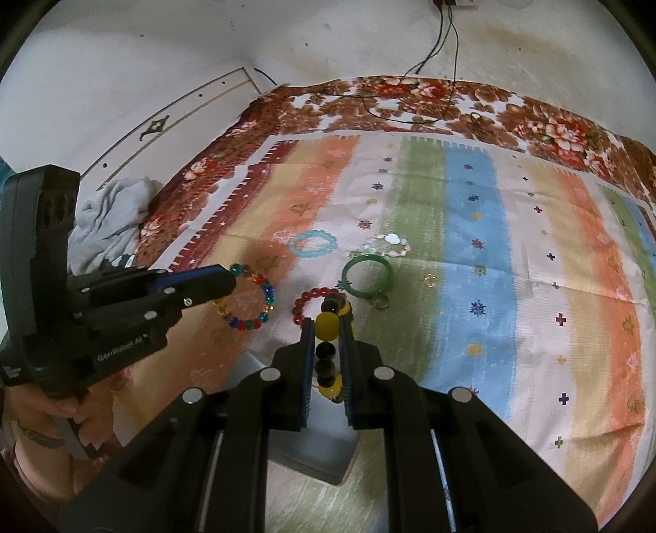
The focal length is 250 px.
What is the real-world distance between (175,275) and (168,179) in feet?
2.659

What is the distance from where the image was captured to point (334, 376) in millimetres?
114

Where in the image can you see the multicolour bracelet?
[246, 299]

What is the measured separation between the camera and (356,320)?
31.6cm

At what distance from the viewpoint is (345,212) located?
1.454 feet

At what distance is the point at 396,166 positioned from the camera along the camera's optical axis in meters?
0.509

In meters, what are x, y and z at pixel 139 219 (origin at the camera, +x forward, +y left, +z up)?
(0.535, 0.511, 0.125)

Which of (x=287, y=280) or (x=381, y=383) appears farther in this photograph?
(x=287, y=280)

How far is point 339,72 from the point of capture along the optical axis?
87.1 centimetres

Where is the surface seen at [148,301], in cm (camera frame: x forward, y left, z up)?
(10.9, 9.6, -1.9)

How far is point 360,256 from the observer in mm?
378

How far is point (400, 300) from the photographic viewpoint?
1.052ft

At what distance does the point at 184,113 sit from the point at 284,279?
0.877m

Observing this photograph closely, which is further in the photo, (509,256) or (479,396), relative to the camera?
(509,256)

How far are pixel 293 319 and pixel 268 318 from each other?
0.037m

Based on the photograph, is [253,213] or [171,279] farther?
[253,213]

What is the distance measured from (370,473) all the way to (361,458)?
0.068 ft

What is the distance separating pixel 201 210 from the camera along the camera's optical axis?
0.553 meters
